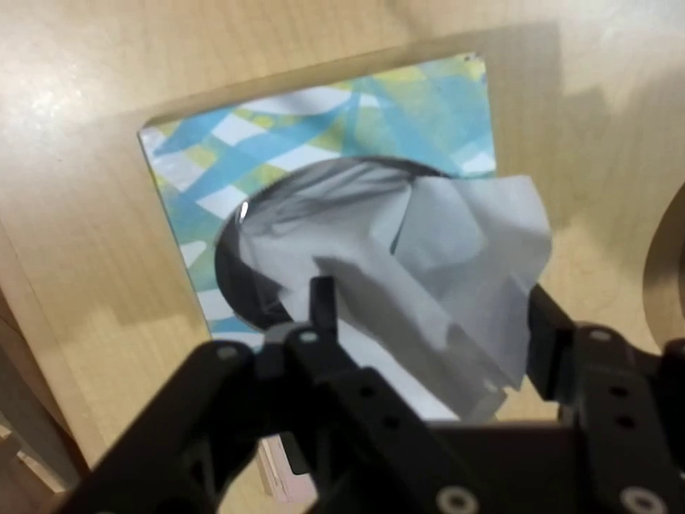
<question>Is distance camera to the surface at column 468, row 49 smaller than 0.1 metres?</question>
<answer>No.</answer>
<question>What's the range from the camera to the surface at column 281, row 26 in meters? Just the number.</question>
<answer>0.273</answer>
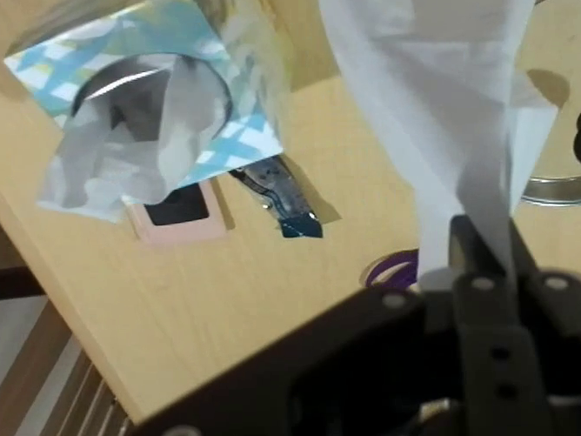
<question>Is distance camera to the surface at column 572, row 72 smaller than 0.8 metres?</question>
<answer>Yes.</answer>
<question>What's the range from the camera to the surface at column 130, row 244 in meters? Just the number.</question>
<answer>0.631</answer>
